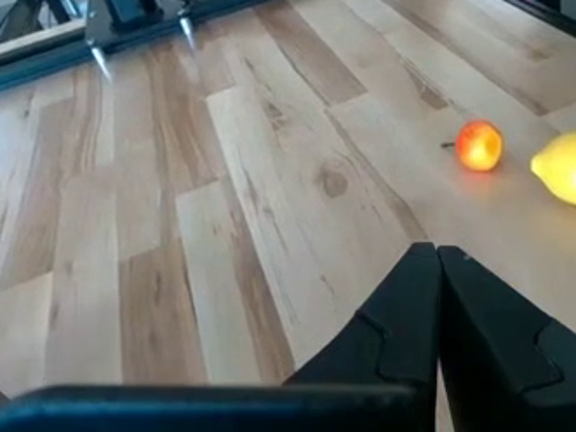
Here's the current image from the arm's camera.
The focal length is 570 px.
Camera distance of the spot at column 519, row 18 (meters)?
approximately 0.509 meters
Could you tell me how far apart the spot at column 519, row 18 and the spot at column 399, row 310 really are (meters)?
approximately 0.522 meters
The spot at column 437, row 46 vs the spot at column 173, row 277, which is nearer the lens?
the spot at column 173, row 277
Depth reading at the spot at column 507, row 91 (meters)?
approximately 0.424 meters
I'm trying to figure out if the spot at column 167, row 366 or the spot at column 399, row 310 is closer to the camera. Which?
the spot at column 399, row 310
